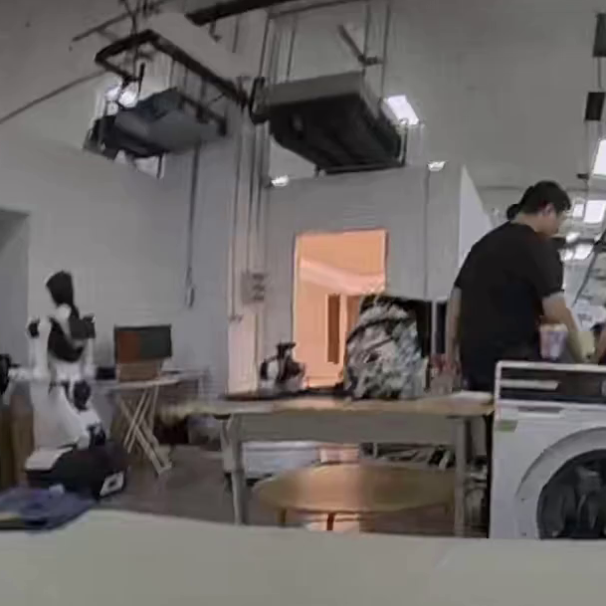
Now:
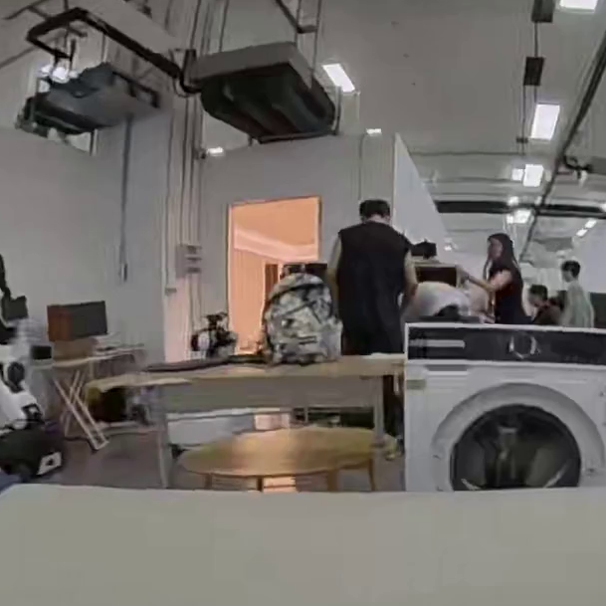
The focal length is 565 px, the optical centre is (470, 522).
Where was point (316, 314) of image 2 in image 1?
[402, 349]
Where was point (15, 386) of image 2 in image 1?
[80, 405]
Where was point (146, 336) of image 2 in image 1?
[211, 362]
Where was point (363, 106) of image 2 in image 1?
[428, 139]
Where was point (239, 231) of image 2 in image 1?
[305, 261]
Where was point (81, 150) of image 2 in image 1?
[149, 174]
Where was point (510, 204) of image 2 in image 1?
[570, 240]
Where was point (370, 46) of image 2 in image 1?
[436, 78]
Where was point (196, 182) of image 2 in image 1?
[263, 210]
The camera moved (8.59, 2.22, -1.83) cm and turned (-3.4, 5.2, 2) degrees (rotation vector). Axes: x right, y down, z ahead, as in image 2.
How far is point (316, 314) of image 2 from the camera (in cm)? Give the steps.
Same point in image 1: (402, 349)
Lens distortion: too large to triangulate
Depth ≈ 153.8 cm
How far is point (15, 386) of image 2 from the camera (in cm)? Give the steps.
Same point in image 1: (80, 405)
Lens distortion: too large to triangulate
Depth ≈ 286.4 cm
